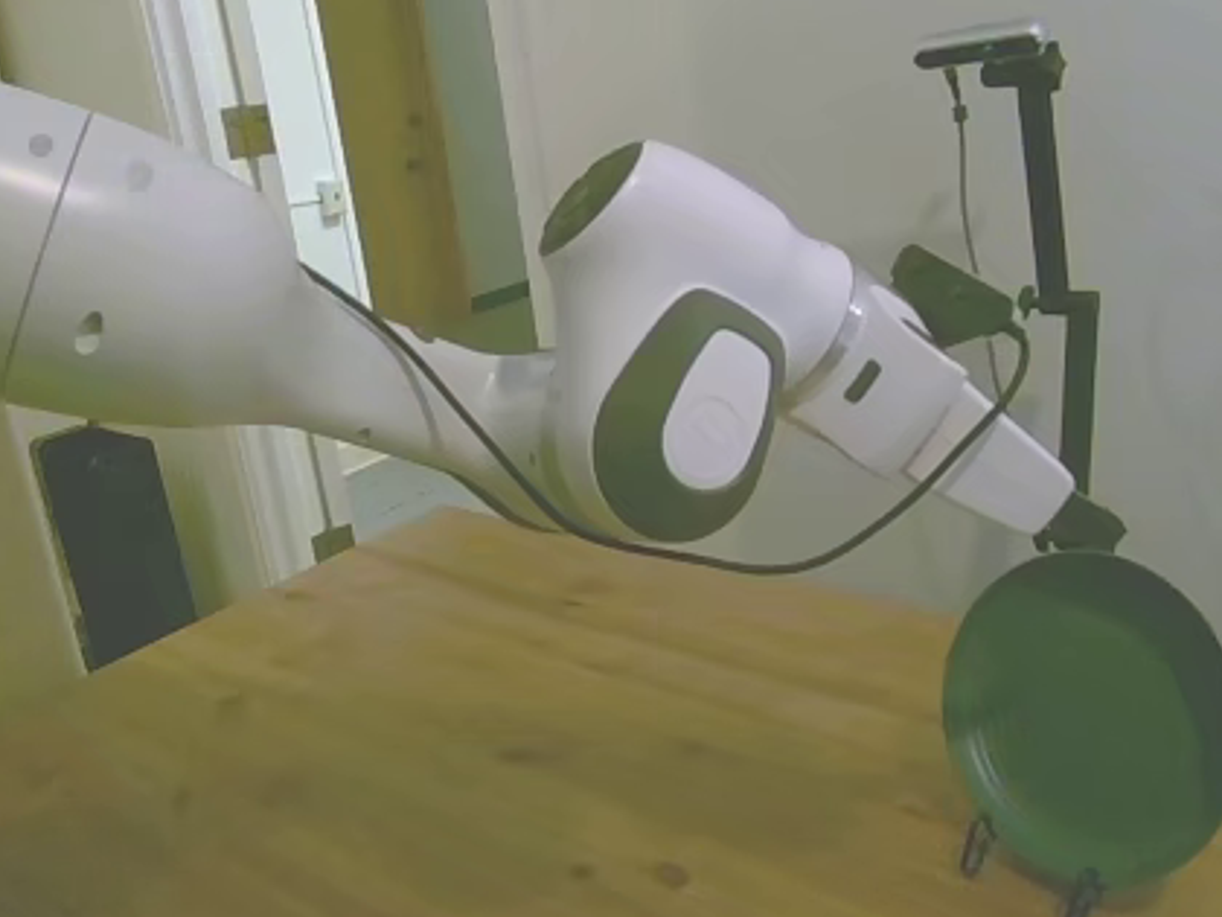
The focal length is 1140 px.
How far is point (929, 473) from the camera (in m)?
0.514
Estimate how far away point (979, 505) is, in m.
0.515
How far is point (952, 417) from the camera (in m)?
0.513
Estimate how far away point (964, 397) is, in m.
0.512
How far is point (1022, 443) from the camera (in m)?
0.509
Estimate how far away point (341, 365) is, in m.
0.528
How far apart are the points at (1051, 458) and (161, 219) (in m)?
0.383
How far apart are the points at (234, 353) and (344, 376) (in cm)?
11.5
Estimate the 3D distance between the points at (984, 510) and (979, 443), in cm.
3.2
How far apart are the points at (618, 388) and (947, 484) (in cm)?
15.8
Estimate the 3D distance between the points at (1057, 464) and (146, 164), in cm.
39.8
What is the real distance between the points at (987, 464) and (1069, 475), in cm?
4.1
